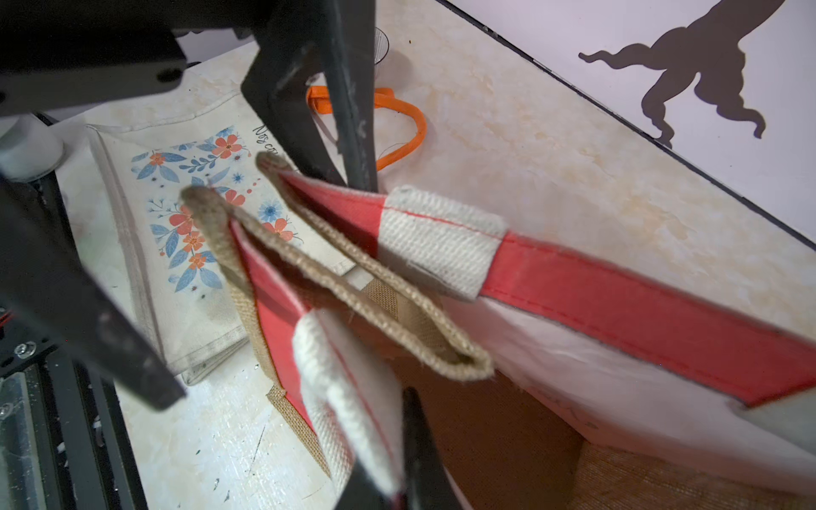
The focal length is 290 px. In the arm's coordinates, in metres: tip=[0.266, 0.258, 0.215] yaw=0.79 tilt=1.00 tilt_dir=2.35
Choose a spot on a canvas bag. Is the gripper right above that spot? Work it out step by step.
Canvas bag: at (517, 284)
Where the gripper would land: (395, 420)
Gap right in the image ≈ 0.039 m
Gap up in the image ≈ 0.034 m
Image right, in the arm's axes = (cos(yaw), sin(yaw)) = (cos(0.79), sin(0.79)) = (0.704, 0.710)
Image up, in the arm's axes = (-sin(yaw), cos(yaw)) = (-0.710, 0.704)
Move = gap right · image right + gap up · image up = 0.039 · (0.704, 0.710) + 0.034 · (-0.710, 0.704) = (0.003, 0.052) m
Goal = tip + move = (0.266, 0.258) + (0.003, 0.052) = (0.269, 0.310) m
Distance to move = √(0.003² + 0.052²) = 0.052 m
Lined up (within 0.02 m)? 0.052 ≥ 0.02, so no
